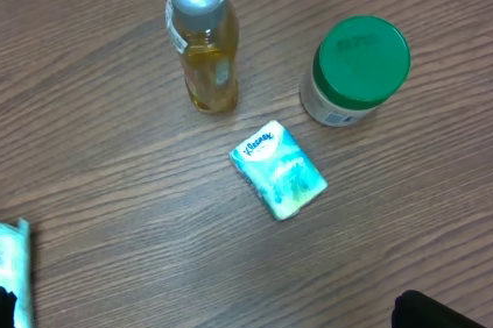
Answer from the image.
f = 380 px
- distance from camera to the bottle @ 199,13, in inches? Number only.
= 8
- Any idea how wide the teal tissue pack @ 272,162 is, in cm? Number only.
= 7
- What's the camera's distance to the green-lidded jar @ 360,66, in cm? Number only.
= 27
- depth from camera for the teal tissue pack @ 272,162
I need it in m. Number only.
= 0.32
